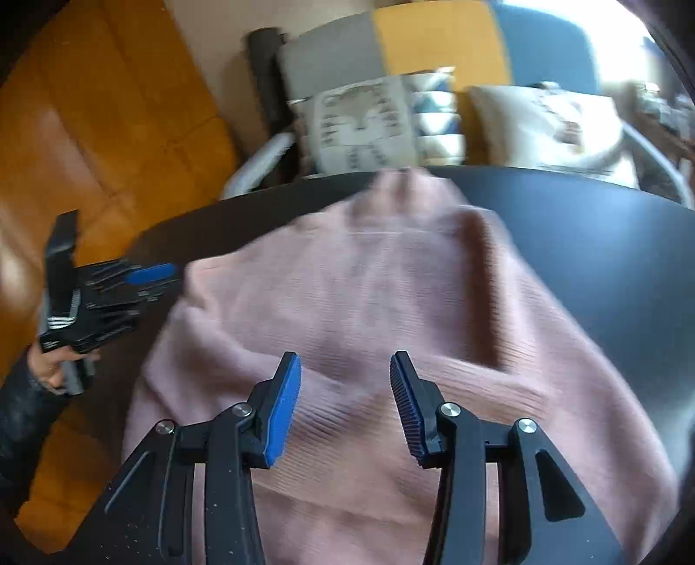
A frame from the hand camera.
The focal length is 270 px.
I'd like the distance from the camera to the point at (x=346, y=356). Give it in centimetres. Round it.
I'd say 19 cm.

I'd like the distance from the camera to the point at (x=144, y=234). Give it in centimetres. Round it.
I'd say 68 cm.

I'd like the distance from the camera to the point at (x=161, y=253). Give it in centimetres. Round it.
I'd say 49 cm.

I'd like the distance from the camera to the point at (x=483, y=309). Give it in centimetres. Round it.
I'd say 17 cm.

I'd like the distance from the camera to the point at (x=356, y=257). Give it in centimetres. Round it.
I'd say 25 cm.

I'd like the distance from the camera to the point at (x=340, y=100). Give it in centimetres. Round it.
I'd say 65 cm.

